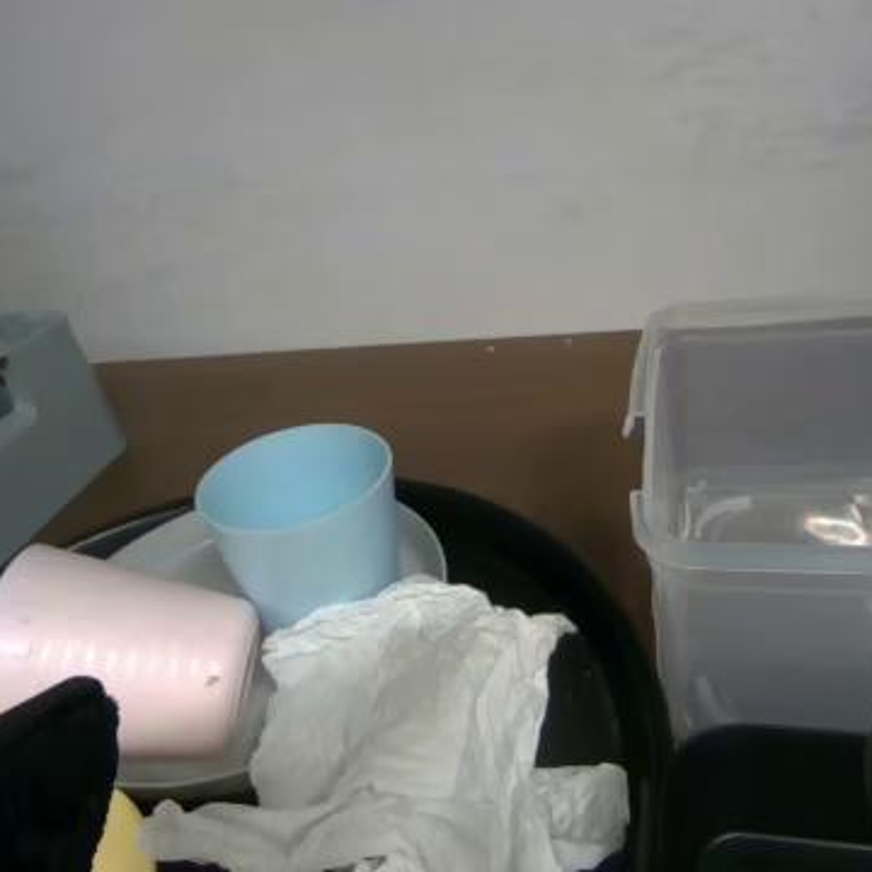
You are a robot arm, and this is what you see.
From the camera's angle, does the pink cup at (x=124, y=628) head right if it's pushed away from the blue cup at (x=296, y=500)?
no
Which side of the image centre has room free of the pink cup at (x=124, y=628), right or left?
right
